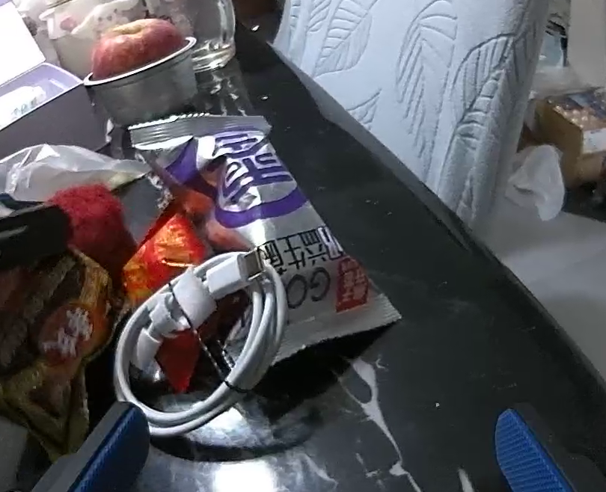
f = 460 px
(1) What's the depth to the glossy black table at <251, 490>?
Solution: The distance from the camera to the glossy black table at <251, 490> is 0.129 meters.
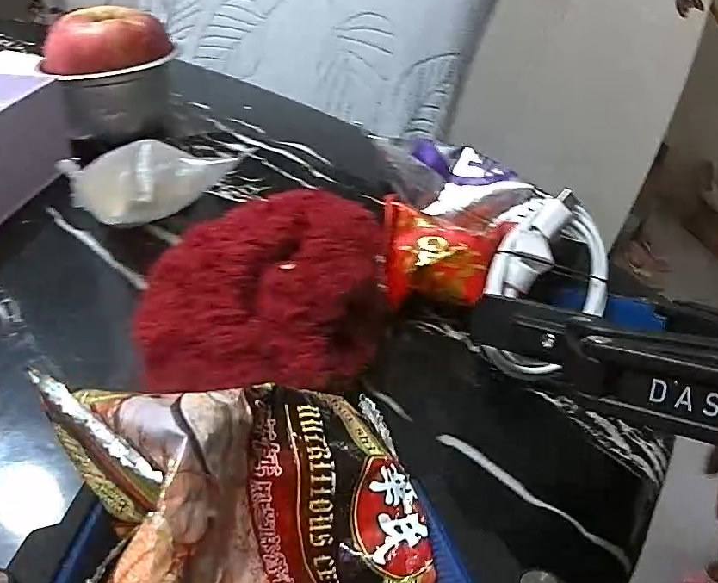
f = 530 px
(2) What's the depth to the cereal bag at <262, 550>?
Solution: The distance from the camera to the cereal bag at <262, 550> is 0.085 meters.
